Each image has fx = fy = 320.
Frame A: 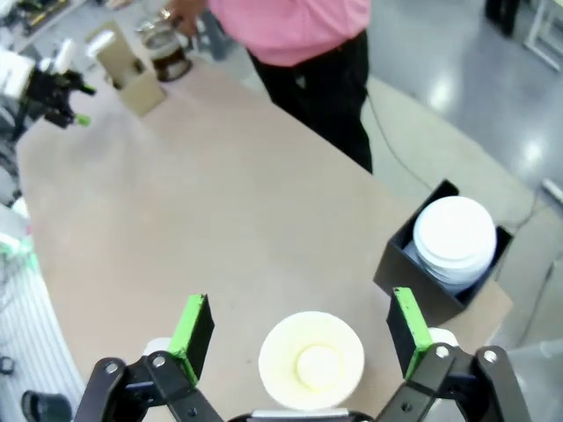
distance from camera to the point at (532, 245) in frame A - 1.22 m
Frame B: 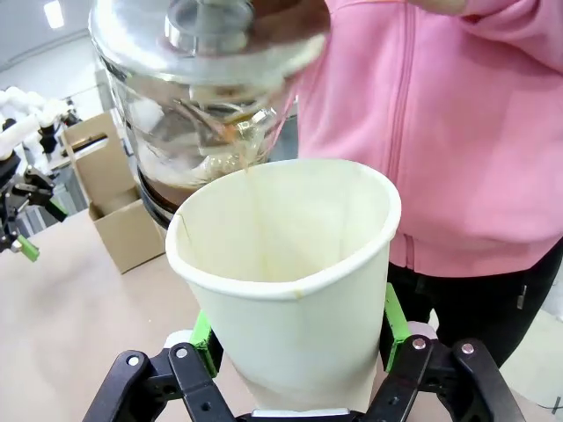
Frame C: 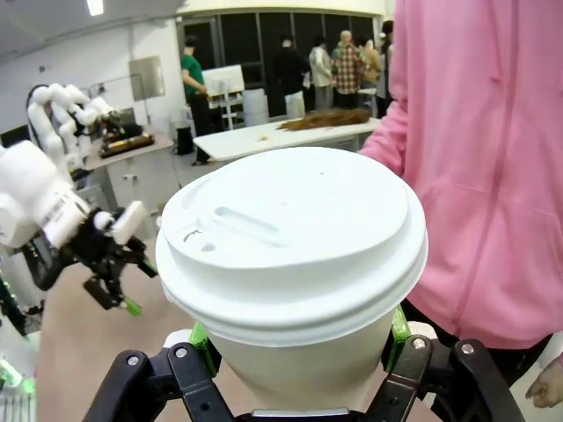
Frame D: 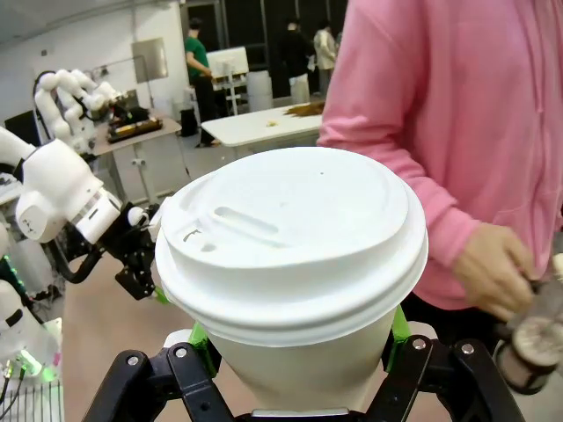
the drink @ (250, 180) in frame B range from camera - 0.14 m
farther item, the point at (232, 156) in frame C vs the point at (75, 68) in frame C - the point at (75, 68) in frame C
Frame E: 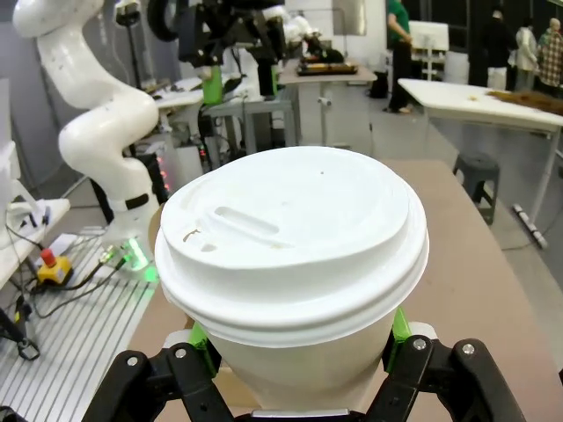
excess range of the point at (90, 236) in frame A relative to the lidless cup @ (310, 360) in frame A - 0.29 m
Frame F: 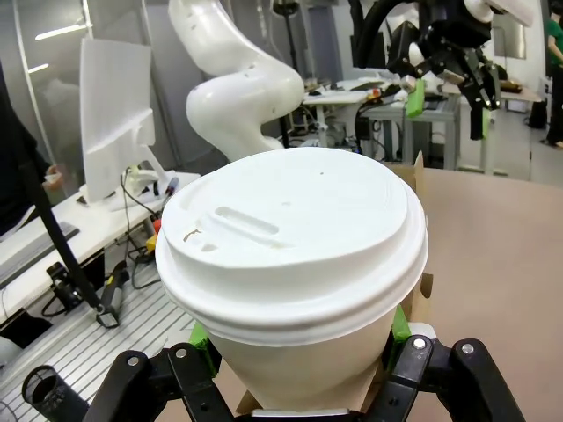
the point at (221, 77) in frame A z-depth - 0.69 m
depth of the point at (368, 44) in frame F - 0.35 m
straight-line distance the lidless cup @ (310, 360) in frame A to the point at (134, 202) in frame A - 0.46 m
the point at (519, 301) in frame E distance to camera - 0.38 m
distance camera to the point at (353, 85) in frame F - 2.44 m
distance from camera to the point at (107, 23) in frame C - 4.46 m
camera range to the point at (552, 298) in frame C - 0.29 m
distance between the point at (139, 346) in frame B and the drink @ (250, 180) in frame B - 0.26 m
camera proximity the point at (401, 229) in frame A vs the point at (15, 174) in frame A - the point at (401, 229) in frame A
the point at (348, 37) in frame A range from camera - 0.55 m
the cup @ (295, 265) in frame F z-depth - 0.07 m
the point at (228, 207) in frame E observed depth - 0.09 m
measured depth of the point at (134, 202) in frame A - 0.56 m
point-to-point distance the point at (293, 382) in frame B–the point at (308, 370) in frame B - 0.01 m
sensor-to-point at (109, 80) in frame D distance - 4.92 m
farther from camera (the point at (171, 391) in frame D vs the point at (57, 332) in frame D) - the point at (57, 332) in frame D
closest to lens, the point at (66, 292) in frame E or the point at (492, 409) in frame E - the point at (492, 409) in frame E
